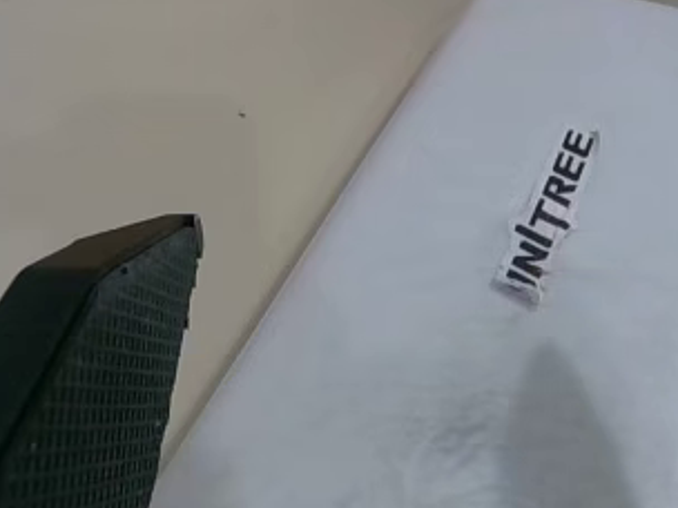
<question>Looking at this photo, is the point at x=554, y=96 or the point at x=560, y=255 farther from where the picture was taken?</question>
<answer>It's the point at x=554, y=96.</answer>
<question>Compute the norm of the vector from the point at x=560, y=255 to the point at x=103, y=457. A rough figure will do.</question>
<answer>That's roughly 4 in.</answer>
<question>what depth is the point at x=304, y=373 at
A rough figure will do.</question>
<answer>I'd estimate 6 in.</answer>
<question>Compute the depth of the point at x=103, y=457 in camera coordinates. A rough figure will do.</question>
<answer>The point at x=103, y=457 sits about 3 in away.</answer>
<question>Which one is farther, camera-wise: the point at x=447, y=451 or the point at x=447, y=215?</question>
<answer>The point at x=447, y=215 is farther.</answer>
<question>Please compute the straight-line distance between the point at x=447, y=451 and the point at x=652, y=99. A rough figure will do.</question>
<answer>About 4 in apart.</answer>
<question>how far away is the point at x=554, y=96 from the point at x=447, y=215
A rough figure will do.</question>
<answer>It comes to 2 in.</answer>
